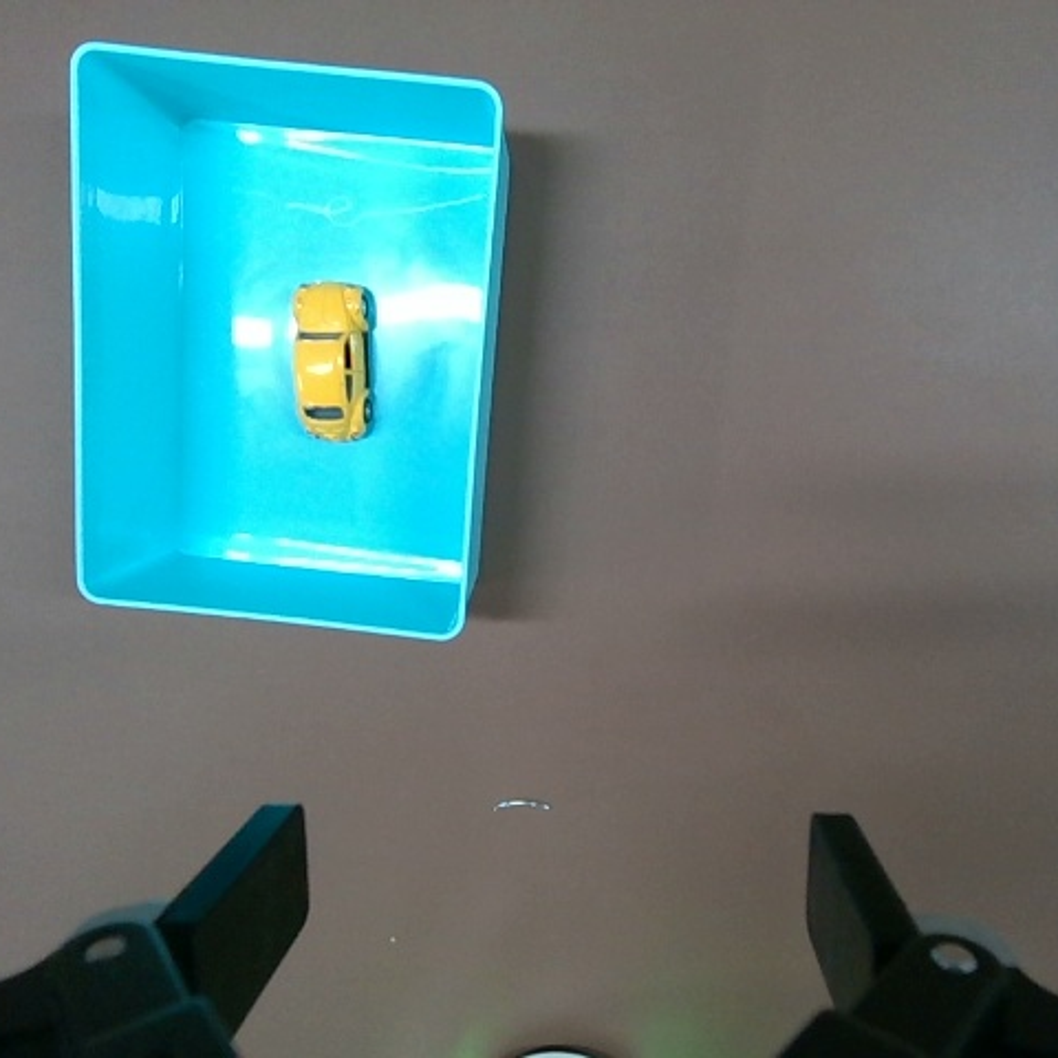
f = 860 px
Which is farther out, the small thin silvery scrap at <521, 803> or the yellow beetle car at <331, 362>?

The small thin silvery scrap.

In the real world, how wide is the teal bin at <124, 355>, in m?

About 0.246 m.

how far away is the teal bin at <124, 355> from the camera in this shot
In m, please.

About 0.537 m.

